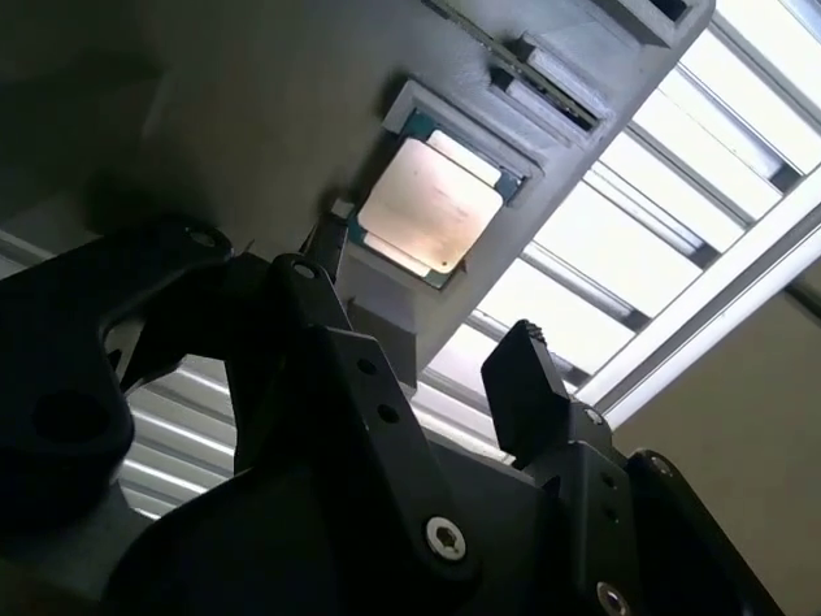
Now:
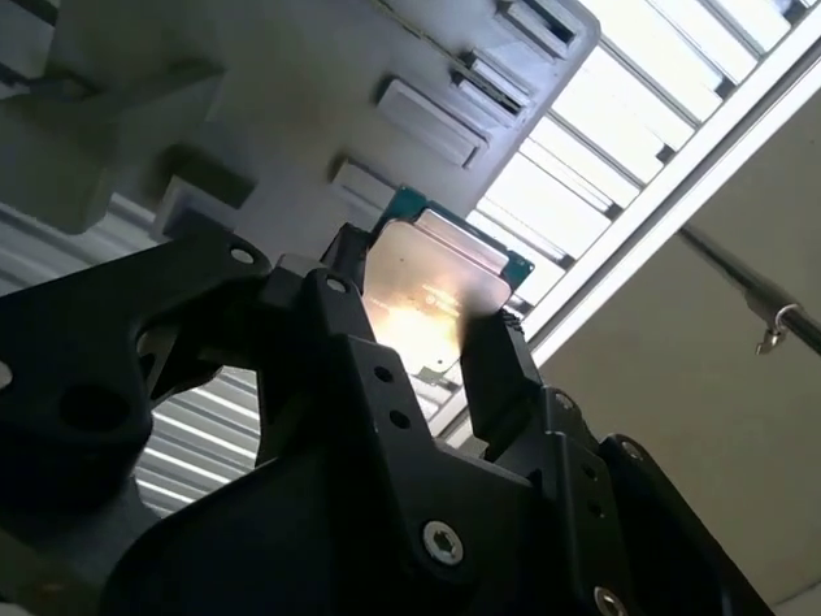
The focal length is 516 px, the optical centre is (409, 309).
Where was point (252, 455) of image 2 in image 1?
hidden
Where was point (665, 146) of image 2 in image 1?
[787, 167]
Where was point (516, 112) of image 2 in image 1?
[590, 126]
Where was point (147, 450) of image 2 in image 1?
hidden
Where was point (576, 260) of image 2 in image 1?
[652, 317]
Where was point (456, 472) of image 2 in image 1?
on the gripper
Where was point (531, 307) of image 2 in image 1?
[588, 376]
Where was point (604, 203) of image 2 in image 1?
[691, 244]
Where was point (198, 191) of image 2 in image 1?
hidden
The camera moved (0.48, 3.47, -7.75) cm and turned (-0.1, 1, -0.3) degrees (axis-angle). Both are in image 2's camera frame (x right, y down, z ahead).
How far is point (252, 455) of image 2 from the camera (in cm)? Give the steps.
In image 1: hidden, so can't triangulate
Depth ≈ 40.2 cm
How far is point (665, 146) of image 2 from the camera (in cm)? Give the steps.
In image 1: (787, 167)
Lens distortion: small
Corrected for the turn = (787, 167) rotated by (0.1, -1, 0.3) degrees = (774, 170)
Shift in x = 774 - 665 = 109 px
Pixels from centre = 774 - 409 = 365 px
Depth = (focal length × move right - pixels from centre × move ahead) / shift = (516 × 0.48 - 365 × (-7.75)) / 109 = (247.68 - (-2828.75)) / 109 = 3076.43 / 109 = 28.2 cm
